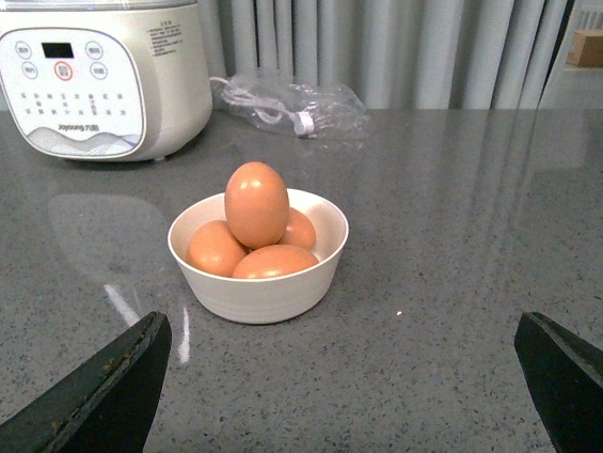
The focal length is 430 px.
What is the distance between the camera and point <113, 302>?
0.288 m.

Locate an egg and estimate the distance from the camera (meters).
<255, 203>, 0.260 m

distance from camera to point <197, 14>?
0.507 m.

